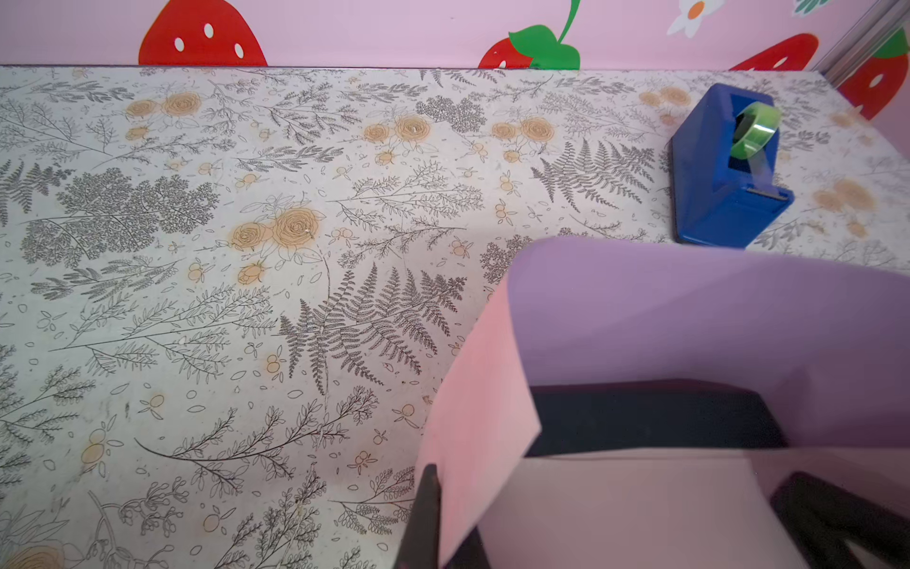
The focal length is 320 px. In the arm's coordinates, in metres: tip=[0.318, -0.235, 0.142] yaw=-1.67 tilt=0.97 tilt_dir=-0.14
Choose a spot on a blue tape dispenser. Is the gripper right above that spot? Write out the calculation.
Blue tape dispenser: pixel (728, 202)
Where the gripper would land: (426, 484)
Offset right in the image ≈ 0.253 m
Offset up in the image ≈ 0.195 m
Image right, in the arm's axes = (cos(yaw), sin(yaw)) = (cos(-1.67), sin(-1.67)) = (-0.099, -0.995)
Image up, in the arm's axes = (-sin(yaw), cos(yaw)) = (0.995, -0.099)
Move = offset right · image right + offset up · image up = 0.253 · (-0.099, -0.995) + 0.195 · (0.995, -0.099) = (0.169, -0.271) m
Target = tip + move = (0.318, -0.235) + (0.169, -0.271) = (0.487, -0.506) m
Distance to move = √(0.169² + (-0.271)²) = 0.319 m
Lined up (within 0.02 m)? 0.319 ≥ 0.02, so no
